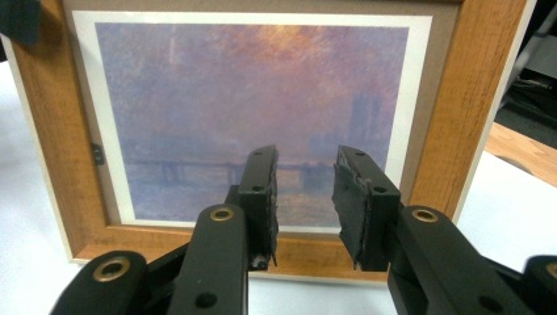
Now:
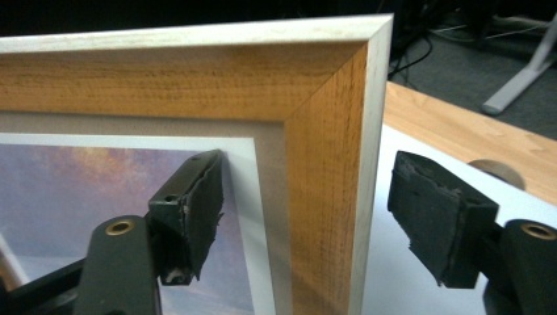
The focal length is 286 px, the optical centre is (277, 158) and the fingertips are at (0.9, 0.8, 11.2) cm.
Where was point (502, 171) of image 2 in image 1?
[515, 165]
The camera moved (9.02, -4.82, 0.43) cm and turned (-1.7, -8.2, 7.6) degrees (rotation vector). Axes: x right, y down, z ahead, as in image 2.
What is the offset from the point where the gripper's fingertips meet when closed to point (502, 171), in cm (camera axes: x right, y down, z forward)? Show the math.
Match in image 1: (515, 165)
Lens distortion: small
With the camera's turn undone = (515, 165) rotated by (1.7, 8.2, -7.6) degrees = (593, 118)
Disparity in x = 593 − 502 = 91 px
Pixels from centre = 593 − 277 = 316 px
Depth = (focal length × move right − pixels from centre × move ahead) ÷ disparity = (286 × 9.02 − 316 × 0.43) ÷ 91 = (2579.72 − 135.88) ÷ 91 = 2443.84 ÷ 91 = 26.9 cm
Right of the camera ≈ 21.4 cm
Down from the camera ≈ 1.2 cm
From the fingertips = (right, down, depth) − fingertips = (21.4, 1.2, 26.9) − (0.9, 0.8, 11.2) = (20.5, 0.4, 15.7) cm
Between the fingers? no
